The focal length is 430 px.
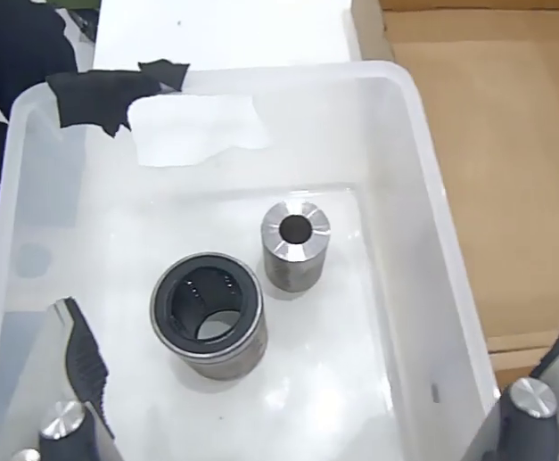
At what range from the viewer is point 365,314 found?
0.261 metres

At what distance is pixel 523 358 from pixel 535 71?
0.898ft

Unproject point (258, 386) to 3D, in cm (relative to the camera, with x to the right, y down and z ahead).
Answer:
(-1.4, 9.1, 24.4)

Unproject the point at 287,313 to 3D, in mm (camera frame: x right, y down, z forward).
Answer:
(3, 52, 263)

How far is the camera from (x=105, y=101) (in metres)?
0.223

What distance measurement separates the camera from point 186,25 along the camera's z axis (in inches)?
15.04

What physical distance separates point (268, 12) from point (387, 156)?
21.5 centimetres

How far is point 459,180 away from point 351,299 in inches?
4.74

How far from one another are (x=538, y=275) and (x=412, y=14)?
0.829ft

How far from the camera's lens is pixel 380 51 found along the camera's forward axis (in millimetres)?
294

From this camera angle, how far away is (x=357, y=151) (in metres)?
0.272

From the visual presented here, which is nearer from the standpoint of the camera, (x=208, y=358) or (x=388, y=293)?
(x=208, y=358)

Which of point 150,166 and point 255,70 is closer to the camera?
point 255,70

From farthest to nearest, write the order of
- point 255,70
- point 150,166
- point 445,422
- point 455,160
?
1. point 455,160
2. point 150,166
3. point 255,70
4. point 445,422

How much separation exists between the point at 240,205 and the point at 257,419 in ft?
0.453

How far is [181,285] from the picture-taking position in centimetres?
20.7

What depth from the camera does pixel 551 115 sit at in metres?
0.326

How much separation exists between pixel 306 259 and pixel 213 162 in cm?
9.1

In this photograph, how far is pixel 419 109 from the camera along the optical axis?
0.209 metres

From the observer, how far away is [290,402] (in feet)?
0.785

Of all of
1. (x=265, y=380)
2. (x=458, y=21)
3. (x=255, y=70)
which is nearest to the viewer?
(x=255, y=70)

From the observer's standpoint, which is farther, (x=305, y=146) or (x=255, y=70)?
(x=305, y=146)

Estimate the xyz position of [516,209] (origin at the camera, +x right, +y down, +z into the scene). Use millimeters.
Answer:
(166, -16, 288)
